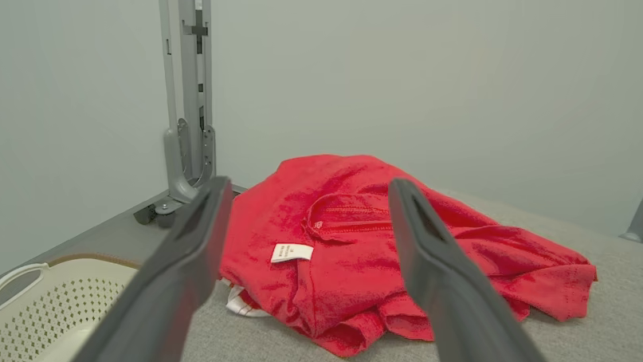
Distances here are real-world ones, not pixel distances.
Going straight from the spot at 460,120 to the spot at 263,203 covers 56.1 cm.
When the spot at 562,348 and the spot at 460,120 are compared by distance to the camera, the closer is the spot at 562,348.
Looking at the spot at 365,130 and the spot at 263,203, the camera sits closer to the spot at 263,203.
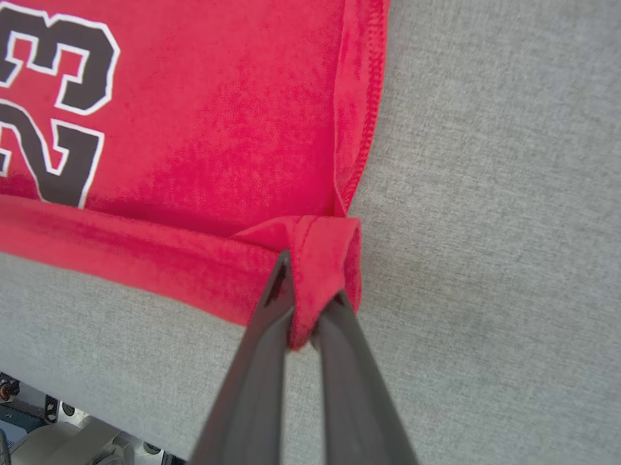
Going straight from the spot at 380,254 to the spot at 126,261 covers 11.6 cm.
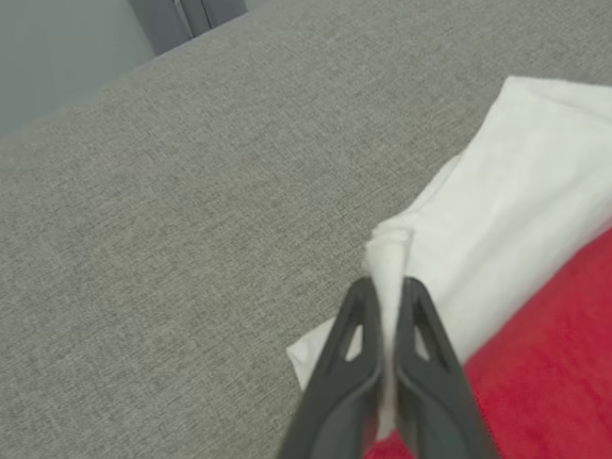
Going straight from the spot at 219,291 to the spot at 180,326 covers 1.9 cm.
